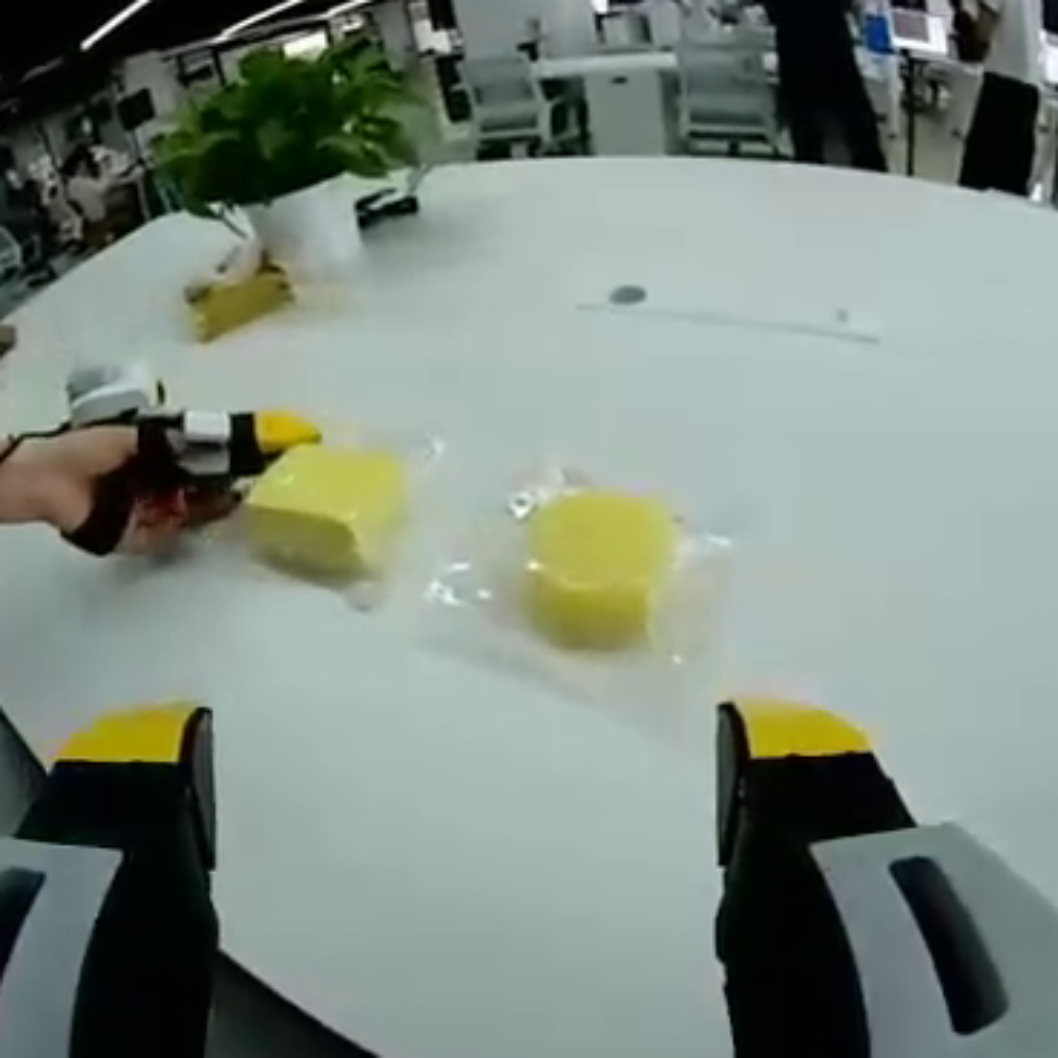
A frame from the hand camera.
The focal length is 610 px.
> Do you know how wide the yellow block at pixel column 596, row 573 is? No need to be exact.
3 inches
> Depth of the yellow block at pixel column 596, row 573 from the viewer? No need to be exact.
11 inches
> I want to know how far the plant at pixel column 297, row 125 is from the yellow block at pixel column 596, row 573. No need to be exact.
26 inches
